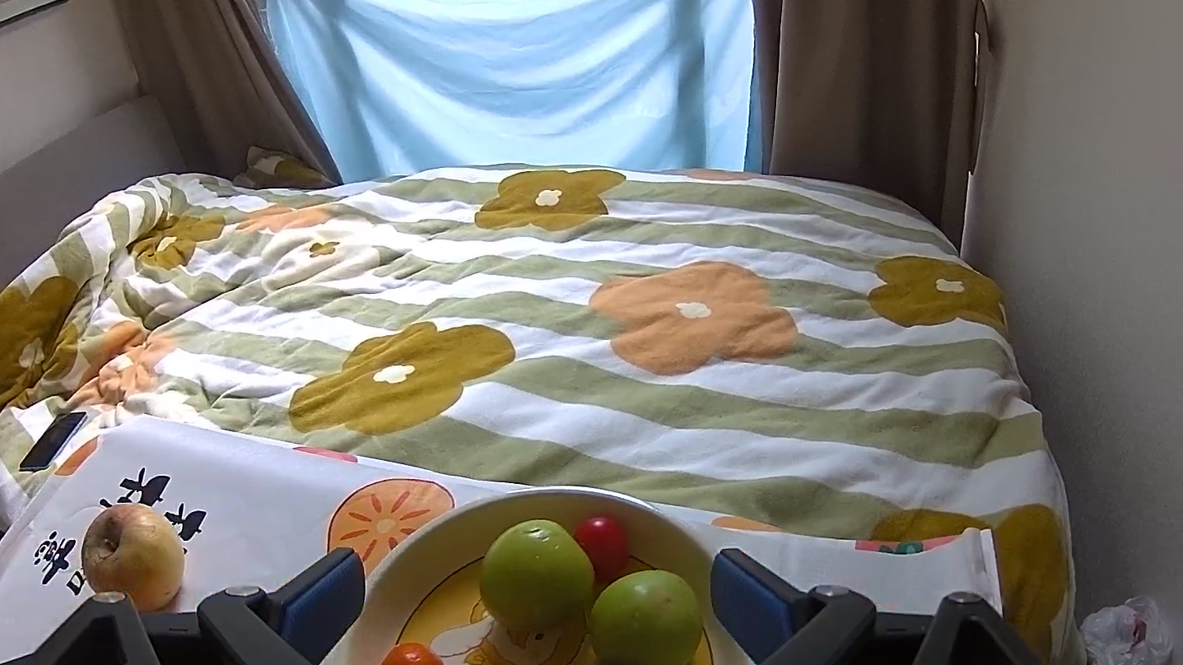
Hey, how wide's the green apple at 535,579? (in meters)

0.056 meters

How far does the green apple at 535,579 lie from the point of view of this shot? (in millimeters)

283 millimeters

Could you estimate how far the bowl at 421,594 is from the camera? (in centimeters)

32.1 centimeters

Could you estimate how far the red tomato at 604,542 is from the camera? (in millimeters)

315 millimeters

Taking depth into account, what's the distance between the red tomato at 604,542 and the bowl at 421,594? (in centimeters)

10.3 centimeters

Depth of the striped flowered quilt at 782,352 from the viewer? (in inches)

28.9 inches

